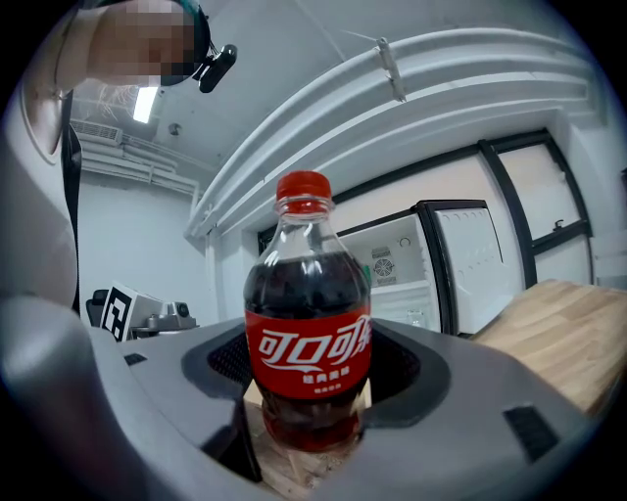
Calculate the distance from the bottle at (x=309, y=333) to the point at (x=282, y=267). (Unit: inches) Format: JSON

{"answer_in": 1.3}

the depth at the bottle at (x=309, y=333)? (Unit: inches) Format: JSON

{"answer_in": 2.3}

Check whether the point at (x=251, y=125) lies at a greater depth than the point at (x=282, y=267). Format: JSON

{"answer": true}

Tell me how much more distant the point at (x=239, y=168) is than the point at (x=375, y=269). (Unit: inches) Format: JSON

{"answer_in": 15.5}

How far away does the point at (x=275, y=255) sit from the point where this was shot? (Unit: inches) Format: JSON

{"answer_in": 2.9}

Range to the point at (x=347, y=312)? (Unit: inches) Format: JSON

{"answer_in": 2.5}

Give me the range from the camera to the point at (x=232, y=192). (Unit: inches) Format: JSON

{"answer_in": 53.1}

